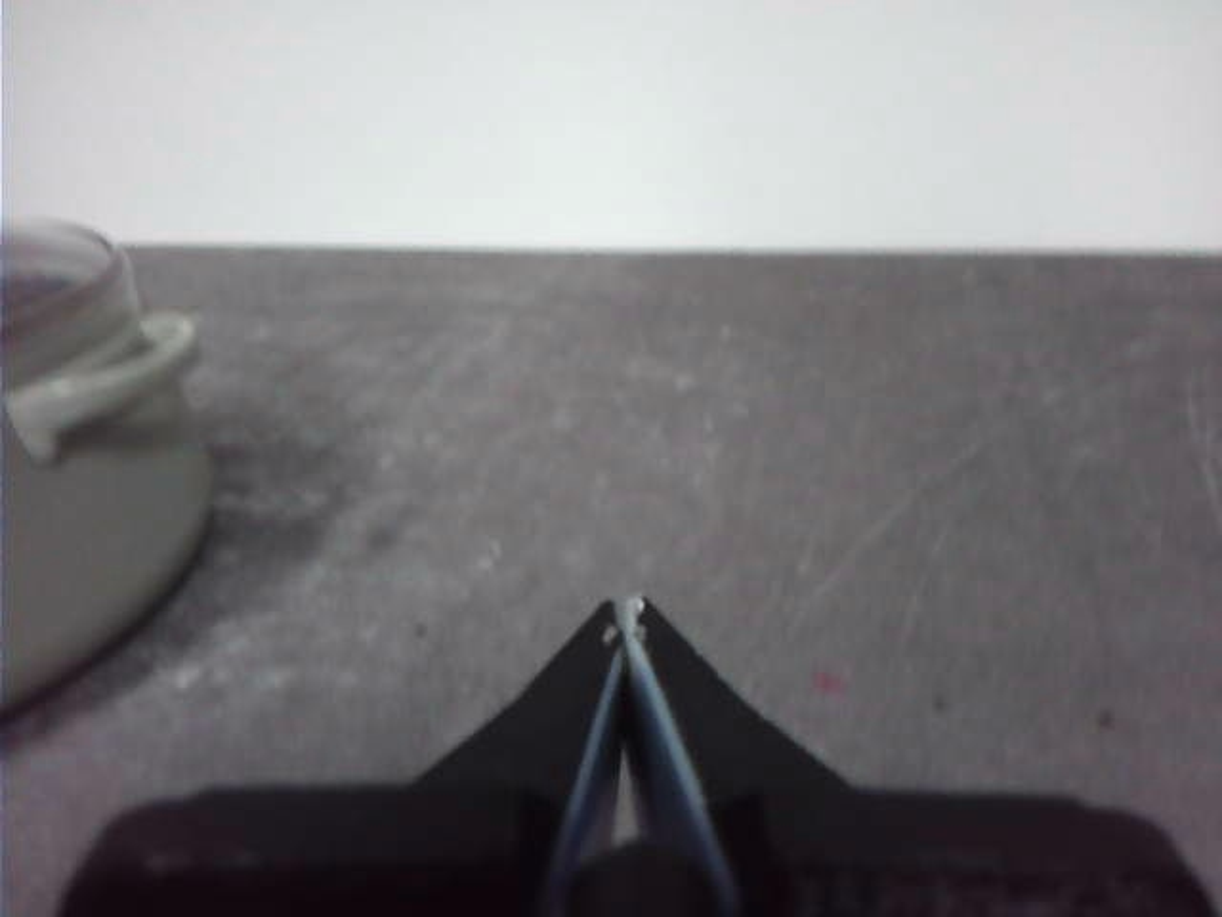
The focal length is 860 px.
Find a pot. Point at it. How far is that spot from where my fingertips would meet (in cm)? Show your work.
Where the fingertips would meet: at (625, 622), depth ≈ 13.4 cm
Pot: at (86, 480), depth ≈ 30.0 cm
Forward = object depth − fingertip depth = 30.0 − 13.4 = 16.6 cm
Right of the fingertips ≈ -18.7 cm
Down from the fingertips ≈ -1.7 cm
Straight-line distance = √(forward² + right² + down²) = √(16.6² + (-18.7)² + (-1.7)²) = 25.1 cm
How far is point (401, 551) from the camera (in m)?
0.40
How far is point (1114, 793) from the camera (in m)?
0.26
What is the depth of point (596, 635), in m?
0.12
